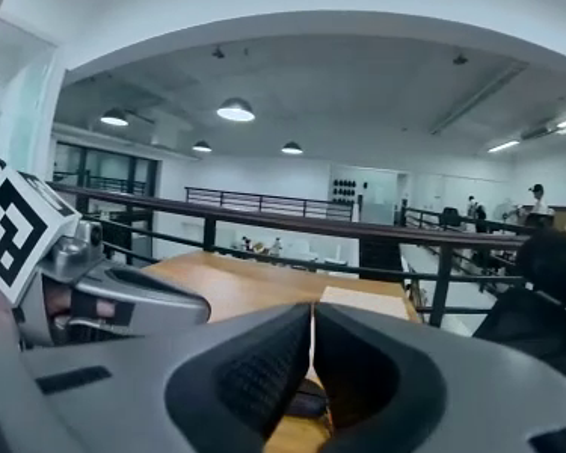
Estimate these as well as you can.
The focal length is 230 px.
From the camera's viewpoint, the farther of the spot at (497,85) and the dark railing seen at (276,224) is the spot at (497,85).
Between the spot at (373,335) and the spot at (292,46), the lens is nearest to the spot at (373,335).
The spot at (139,32) has a depth from the camera of 126.5 cm.
The Euclidean distance from the spot at (292,46) to the spot at (343,23) measures 206.1 cm.
The spot at (447,251) lies at roughly 95.0 cm from the camera.
In this photo, of the spot at (245,112) and the spot at (343,23), the one closer to the camera is the spot at (343,23).
